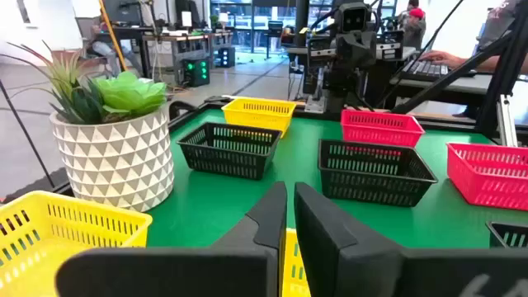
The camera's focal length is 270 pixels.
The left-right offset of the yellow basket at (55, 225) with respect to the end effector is 24.1 cm left.
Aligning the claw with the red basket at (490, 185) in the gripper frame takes 30.4 cm right and 11.6 cm down.
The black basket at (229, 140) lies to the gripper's left.
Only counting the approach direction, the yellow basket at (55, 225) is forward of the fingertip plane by 14.6 cm.
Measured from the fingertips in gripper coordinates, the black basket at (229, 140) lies 8.3 cm left, 10.3 cm down and 39.8 cm forward.
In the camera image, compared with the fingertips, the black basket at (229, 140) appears higher.
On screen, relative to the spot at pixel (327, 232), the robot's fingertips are higher.
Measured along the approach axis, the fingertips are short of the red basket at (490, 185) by 23.7 cm.
